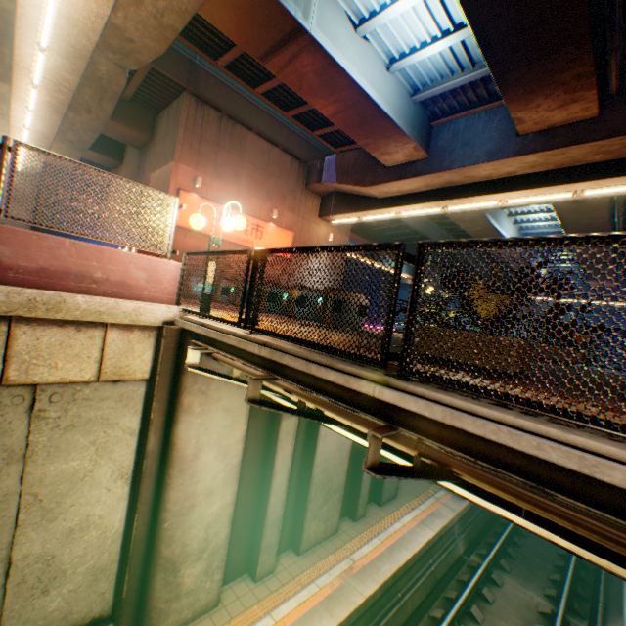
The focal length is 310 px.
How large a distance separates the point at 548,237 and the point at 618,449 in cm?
133

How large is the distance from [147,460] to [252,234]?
41.3 ft

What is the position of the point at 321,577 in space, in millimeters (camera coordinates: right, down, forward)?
(210, 6690, 7914)

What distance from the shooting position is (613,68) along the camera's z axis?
8.48 m

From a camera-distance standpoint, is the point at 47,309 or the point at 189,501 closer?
the point at 47,309

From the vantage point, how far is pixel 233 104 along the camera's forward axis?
15102 millimetres

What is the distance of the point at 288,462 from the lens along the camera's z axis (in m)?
7.77

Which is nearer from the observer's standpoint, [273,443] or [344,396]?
[344,396]

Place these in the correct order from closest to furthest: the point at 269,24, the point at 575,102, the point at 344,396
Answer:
the point at 344,396, the point at 269,24, the point at 575,102

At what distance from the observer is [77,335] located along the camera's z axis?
16.8 feet

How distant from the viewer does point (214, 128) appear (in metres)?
14.5

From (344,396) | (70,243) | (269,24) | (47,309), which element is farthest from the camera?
(269,24)

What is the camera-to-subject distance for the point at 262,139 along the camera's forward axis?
16.4 metres

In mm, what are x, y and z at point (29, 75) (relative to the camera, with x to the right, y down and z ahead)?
(-8750, -7329, 9672)

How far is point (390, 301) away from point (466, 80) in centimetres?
1178

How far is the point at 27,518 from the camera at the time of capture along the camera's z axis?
16.4 ft

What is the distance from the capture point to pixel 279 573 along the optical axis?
7.84 m

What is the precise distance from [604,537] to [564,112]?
12.3 metres

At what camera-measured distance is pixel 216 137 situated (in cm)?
1465

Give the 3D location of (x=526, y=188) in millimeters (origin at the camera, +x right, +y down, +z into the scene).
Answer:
(8146, -4753, 11930)

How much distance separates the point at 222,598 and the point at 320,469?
3.46 m

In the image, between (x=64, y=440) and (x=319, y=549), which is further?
(x=319, y=549)

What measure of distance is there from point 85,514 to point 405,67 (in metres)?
14.6
